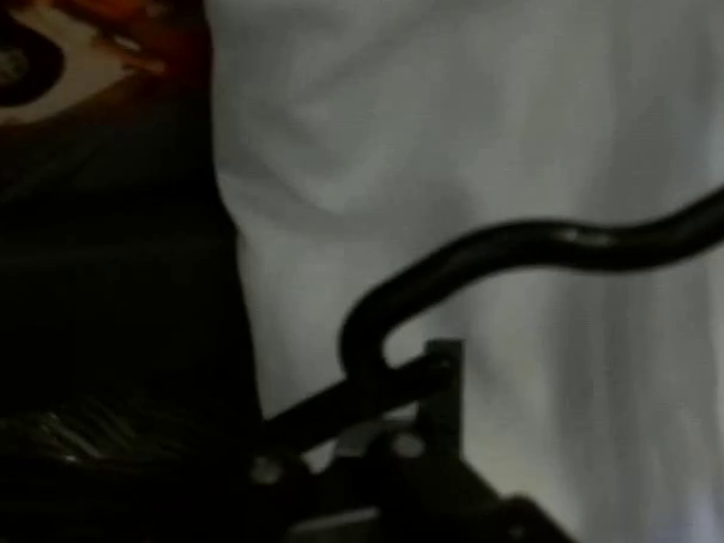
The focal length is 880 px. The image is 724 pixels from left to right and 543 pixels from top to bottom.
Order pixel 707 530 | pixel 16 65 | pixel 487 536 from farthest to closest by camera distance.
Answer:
pixel 16 65, pixel 707 530, pixel 487 536

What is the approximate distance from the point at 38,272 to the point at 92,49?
49mm

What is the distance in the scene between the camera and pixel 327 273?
18.3 centimetres

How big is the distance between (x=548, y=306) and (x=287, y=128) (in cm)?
6.1

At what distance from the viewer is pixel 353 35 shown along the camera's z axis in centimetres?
15.8

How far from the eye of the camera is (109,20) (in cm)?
16.5

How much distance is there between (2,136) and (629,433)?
0.423 ft

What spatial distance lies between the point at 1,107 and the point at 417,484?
109mm

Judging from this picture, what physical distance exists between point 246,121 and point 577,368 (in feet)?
0.258

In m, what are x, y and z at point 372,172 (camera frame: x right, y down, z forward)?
(0.002, -0.019, 0.172)

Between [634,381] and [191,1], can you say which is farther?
[191,1]

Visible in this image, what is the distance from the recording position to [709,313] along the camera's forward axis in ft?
0.466

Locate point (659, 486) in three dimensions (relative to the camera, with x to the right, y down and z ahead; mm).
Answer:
(51, 36, 144)

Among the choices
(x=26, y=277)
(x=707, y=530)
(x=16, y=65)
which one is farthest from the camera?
(x=26, y=277)

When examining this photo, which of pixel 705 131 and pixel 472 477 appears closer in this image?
pixel 472 477

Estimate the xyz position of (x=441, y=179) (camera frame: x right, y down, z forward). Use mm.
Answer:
(15, -17, 167)

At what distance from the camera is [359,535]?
115mm

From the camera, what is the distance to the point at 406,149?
16.7 centimetres

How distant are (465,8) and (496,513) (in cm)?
9.3

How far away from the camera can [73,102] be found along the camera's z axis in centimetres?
17.8

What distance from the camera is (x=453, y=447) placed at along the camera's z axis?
0.411 ft

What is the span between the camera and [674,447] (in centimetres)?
14.2

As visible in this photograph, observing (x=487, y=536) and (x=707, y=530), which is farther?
(x=707, y=530)
